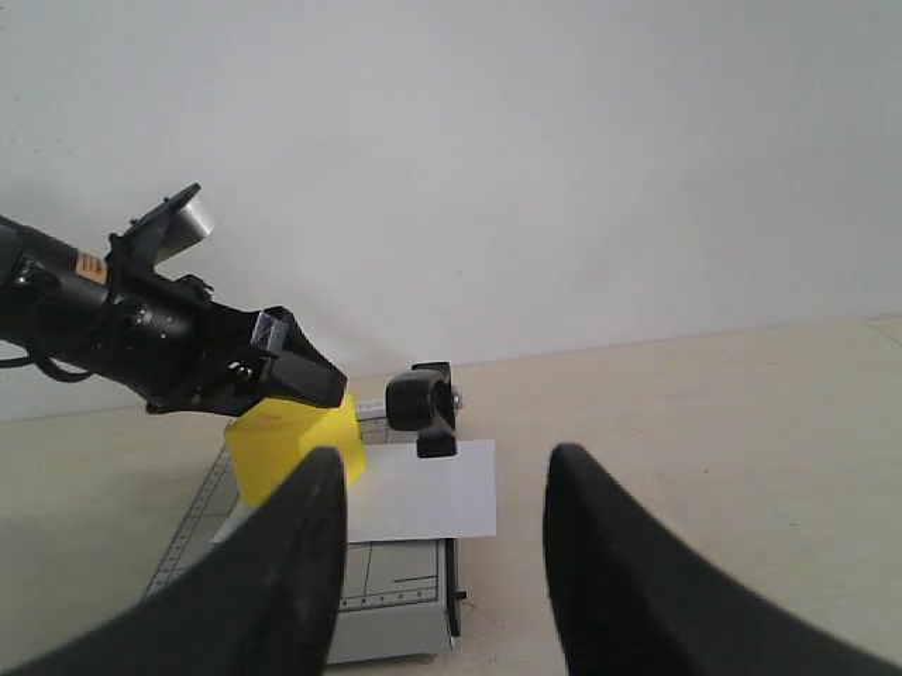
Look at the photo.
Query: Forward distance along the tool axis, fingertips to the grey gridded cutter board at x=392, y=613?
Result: 18.8 cm
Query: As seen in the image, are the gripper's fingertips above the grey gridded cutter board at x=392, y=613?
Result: Yes
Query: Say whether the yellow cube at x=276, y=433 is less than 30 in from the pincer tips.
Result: Yes
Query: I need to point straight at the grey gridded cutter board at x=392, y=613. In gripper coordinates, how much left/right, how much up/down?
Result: Left by 2.7 cm, down by 20.8 cm
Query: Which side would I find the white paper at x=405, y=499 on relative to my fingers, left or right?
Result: Left
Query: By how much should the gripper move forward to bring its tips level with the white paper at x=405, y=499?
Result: 28.4 cm
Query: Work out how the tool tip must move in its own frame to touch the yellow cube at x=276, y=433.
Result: Left by 10.3 cm, down by 15.3 cm, forward by 27.9 cm
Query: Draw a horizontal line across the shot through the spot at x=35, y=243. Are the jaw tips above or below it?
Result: Below
